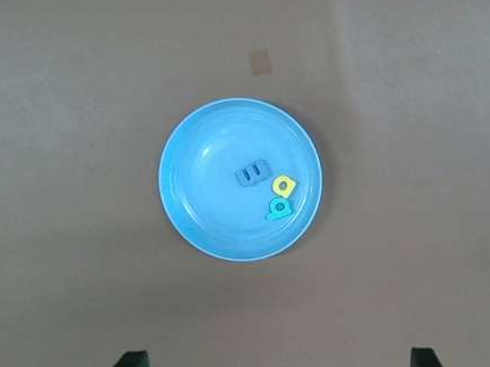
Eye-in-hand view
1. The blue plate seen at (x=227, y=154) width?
My estimate is 0.197 m.
